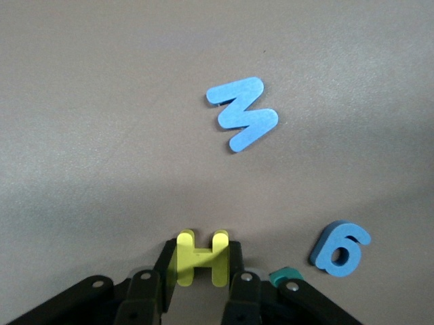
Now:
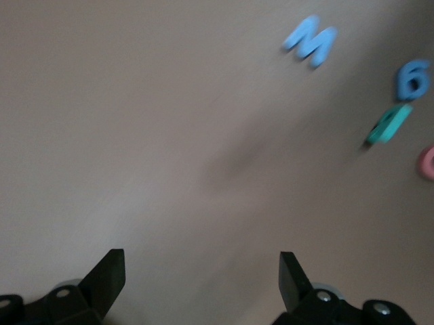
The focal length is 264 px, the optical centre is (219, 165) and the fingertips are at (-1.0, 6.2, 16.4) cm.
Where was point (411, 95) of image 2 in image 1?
[329, 268]
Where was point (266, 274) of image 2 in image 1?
out of view
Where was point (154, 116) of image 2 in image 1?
out of view
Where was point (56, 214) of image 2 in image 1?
out of view
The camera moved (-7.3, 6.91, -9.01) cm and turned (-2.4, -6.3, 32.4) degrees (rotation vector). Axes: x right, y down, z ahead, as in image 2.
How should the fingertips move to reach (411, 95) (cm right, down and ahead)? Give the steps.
In image 1: (329, 268)
Lens distortion: small
Without the rotation = (329, 268) rotated by (2.4, 6.3, -32.4) degrees = (400, 175)
Disparity in y = 175 - 95 = 80 px
Pixels from centre = 175 - 165 = 10 px
Depth = (focal length × move down - pixels from centre × move ahead) / disparity = (264 × 6.91 - 10 × (-9.01)) / 80 = (1824.24 - (-90.1)) / 80 = 1914.34 / 80 = 23.9 cm
Right of the camera ≈ 17.6 cm
Down from the camera ≈ -6.4 cm
From the fingertips = (right, down, depth) - fingertips = (17.6, -6.4, 23.9) - (-1.0, 6.2, 16.4) = (18.6, -12.6, 7.5) cm
If I closed now, would that point be between the fingertips? no
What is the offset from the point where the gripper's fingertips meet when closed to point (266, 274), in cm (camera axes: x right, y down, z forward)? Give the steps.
In image 1: out of view, so can't triangulate
Depth ≈ 26.7 cm
Right of the camera ≈ 4.9 cm
Down from the camera ≈ 11.2 cm
From the fingertips = (right, down, depth) - fingertips = (4.9, 11.2, 26.7) - (-1.0, 6.2, 16.4) = (5.9, 5.0, 10.3) cm
If I closed now, would that point be between the fingertips? no
